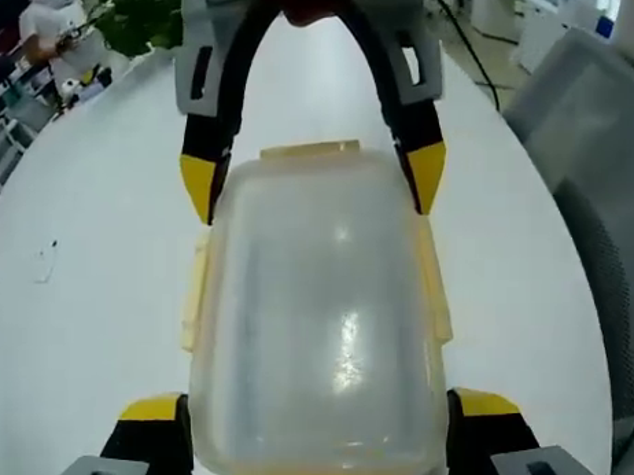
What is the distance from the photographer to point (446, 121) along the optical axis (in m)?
0.292

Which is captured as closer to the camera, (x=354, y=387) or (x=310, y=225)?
(x=354, y=387)

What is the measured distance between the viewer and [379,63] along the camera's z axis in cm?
11.4

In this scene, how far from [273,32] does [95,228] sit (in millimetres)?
555

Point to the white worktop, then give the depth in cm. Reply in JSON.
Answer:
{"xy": [76, 301], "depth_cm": 21.6}

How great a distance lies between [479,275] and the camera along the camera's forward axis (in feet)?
0.627

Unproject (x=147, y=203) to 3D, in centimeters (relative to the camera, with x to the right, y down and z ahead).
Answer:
(-18.0, -3.9, 27.2)

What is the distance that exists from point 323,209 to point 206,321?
0.102 metres

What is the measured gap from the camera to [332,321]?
0.156m

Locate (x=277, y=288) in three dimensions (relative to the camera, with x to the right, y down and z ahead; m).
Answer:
(-0.023, 0.030, 0.168)

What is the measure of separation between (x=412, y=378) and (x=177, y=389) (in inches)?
6.16

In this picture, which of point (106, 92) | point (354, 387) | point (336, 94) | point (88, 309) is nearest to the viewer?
point (354, 387)

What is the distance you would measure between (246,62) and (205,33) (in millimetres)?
26

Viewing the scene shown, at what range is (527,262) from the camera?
191 millimetres

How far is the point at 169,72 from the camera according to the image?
1.657 ft

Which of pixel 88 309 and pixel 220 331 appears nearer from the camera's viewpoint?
pixel 220 331

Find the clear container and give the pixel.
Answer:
(320, 328)

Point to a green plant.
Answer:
(137, 15)

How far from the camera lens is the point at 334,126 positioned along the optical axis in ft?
0.979

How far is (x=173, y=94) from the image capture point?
0.422 metres
